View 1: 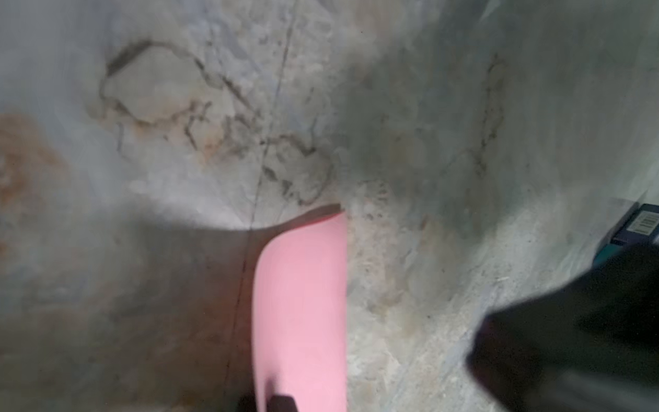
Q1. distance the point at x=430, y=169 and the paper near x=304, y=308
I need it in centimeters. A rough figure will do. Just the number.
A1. 6

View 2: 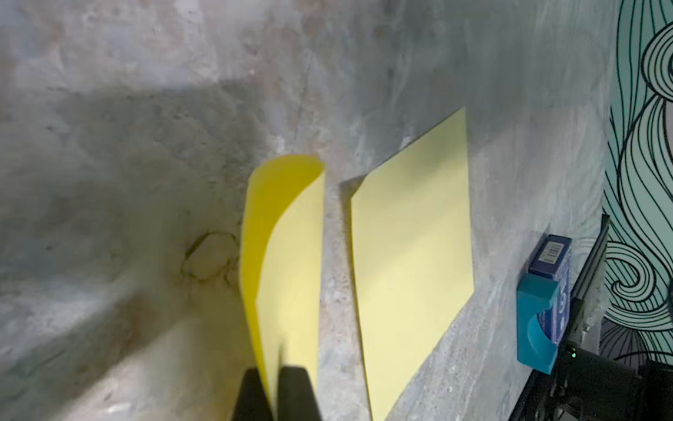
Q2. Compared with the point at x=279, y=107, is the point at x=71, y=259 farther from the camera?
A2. no

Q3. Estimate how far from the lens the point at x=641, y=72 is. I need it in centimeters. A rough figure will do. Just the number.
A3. 62

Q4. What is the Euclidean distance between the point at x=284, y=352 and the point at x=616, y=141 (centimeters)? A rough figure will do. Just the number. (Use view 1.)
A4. 25

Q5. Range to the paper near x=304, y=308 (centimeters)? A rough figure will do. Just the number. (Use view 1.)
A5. 10

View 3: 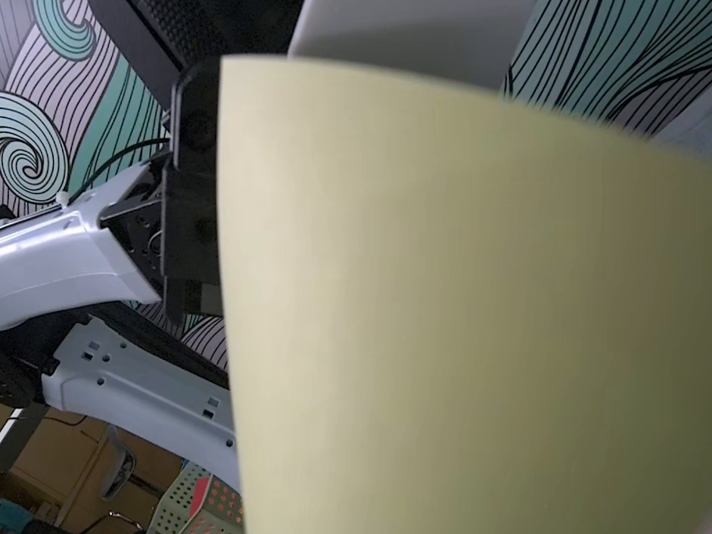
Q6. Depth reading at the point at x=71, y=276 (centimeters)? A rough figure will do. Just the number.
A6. 26

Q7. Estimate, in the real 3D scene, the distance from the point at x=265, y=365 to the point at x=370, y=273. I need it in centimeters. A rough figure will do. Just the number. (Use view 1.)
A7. 4

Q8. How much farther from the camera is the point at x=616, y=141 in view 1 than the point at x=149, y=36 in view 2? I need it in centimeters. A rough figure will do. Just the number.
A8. 16

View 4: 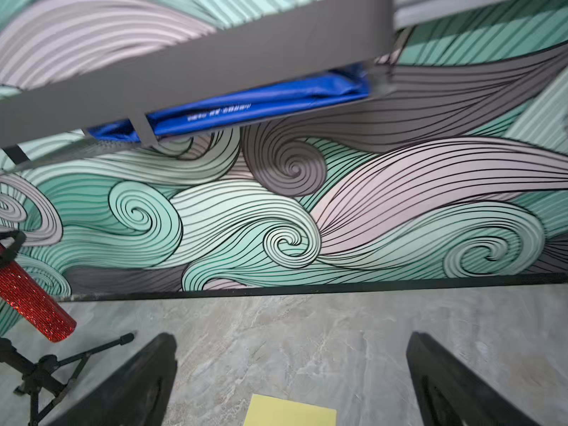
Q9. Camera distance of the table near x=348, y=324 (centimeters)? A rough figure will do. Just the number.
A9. 38

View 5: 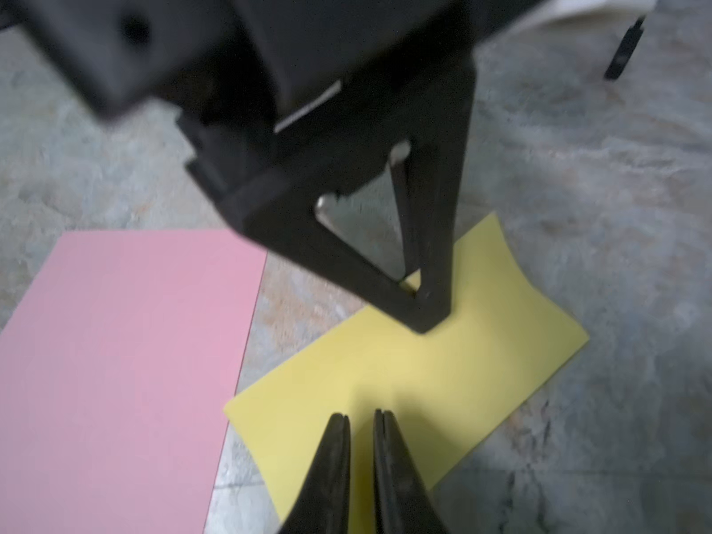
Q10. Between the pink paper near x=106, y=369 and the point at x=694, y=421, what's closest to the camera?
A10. point at x=694, y=421

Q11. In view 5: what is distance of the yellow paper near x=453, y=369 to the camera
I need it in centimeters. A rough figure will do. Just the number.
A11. 11

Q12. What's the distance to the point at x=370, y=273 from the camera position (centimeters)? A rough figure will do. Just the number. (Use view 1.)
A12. 12

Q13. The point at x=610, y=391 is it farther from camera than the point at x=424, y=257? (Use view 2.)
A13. yes

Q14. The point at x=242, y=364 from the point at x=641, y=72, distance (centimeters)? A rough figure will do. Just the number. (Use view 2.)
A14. 71

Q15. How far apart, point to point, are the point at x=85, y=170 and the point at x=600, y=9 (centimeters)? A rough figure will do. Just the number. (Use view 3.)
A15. 61

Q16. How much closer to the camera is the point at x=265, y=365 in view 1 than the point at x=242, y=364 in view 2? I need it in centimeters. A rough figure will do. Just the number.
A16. 4

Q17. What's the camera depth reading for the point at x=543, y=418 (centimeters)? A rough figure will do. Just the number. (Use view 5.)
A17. 10

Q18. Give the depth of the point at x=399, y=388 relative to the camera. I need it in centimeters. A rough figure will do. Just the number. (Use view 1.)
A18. 15

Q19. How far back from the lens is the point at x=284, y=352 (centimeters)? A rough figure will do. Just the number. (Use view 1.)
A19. 10

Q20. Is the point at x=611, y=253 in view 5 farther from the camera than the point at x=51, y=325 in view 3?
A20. no

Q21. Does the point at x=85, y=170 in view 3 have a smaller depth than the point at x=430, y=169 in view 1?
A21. no

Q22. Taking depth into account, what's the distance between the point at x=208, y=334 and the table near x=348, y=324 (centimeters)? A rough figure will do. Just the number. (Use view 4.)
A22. 25

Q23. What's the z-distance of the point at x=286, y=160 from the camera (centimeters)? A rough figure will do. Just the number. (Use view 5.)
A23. 7

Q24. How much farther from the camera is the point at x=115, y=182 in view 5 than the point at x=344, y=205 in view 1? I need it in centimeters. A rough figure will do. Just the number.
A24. 8

